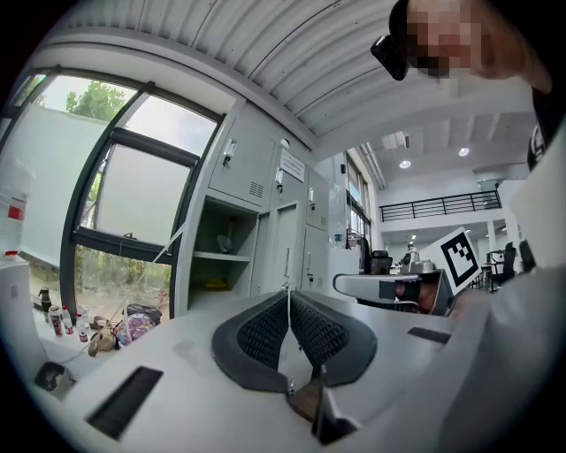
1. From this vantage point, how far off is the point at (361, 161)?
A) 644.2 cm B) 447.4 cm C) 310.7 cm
B
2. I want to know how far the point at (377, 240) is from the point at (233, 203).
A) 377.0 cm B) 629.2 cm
B
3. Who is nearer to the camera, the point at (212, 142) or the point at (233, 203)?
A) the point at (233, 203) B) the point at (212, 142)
A
